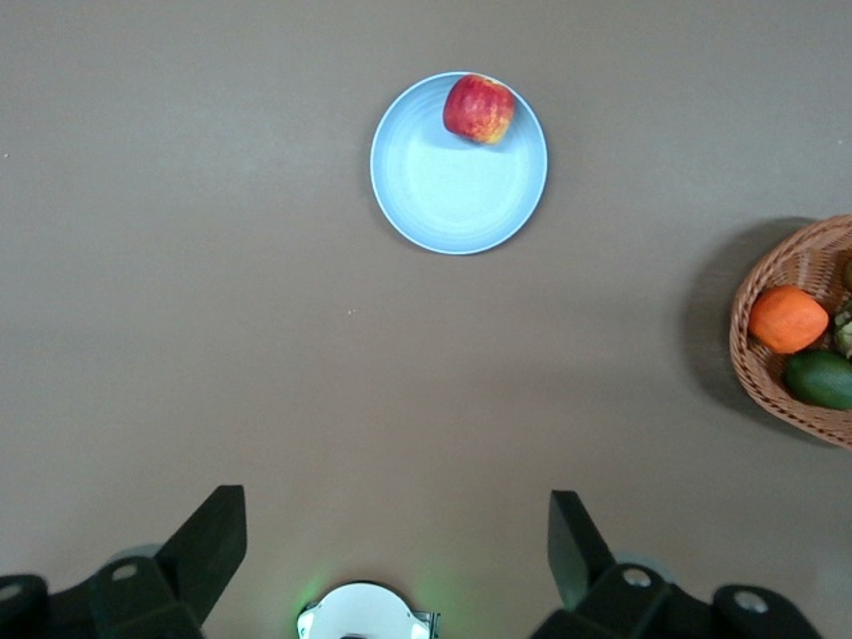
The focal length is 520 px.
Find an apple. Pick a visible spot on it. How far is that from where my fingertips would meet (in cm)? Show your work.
Where the fingertips would meet: at (397, 520), depth ≈ 16.4 cm
Apple: at (478, 107), depth ≈ 52.0 cm
Forward = object depth - fingertip depth = 52.0 - 16.4 = 35.6 cm
Right of the fingertips ≈ 5.9 cm
Down from the fingertips ≈ -28.3 cm
Total distance = sqrt(forward^2 + right^2 + down^2) = sqrt(35.6^2 + 5.9^2 + (-28.3)^2) = 45.9 cm
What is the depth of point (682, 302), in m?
0.632
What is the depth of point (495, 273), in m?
0.631
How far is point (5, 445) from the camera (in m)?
0.701
